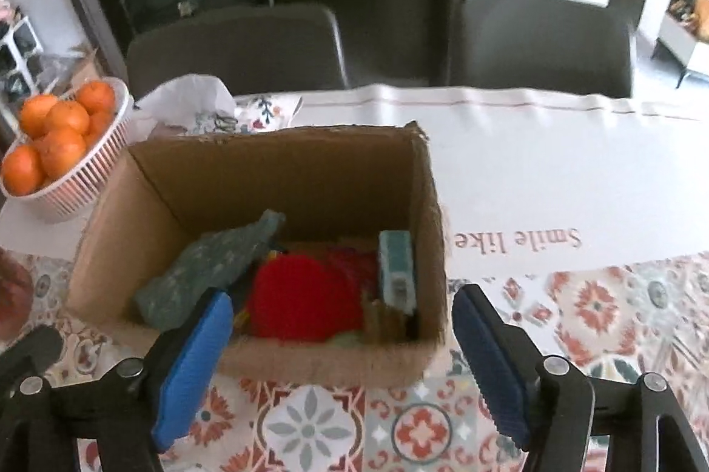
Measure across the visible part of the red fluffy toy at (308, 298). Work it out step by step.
True span: about 7.0 cm
Edges: (250, 294), (360, 302)
Span in pixels = sqrt((360 - 250)^2 + (302 - 294)^2) = 110 px
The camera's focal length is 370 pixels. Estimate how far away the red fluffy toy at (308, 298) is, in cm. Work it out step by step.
Distance = focal length * true span / span in pixels = 370 * 7.0 / 110 = 23.5 cm
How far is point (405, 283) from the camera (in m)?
0.274
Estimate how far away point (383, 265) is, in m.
0.284
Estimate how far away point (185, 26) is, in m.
0.512
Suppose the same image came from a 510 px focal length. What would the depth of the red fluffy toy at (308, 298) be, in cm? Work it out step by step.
Distance = focal length * true span / span in pixels = 510 * 7.0 / 110 = 32.5 cm
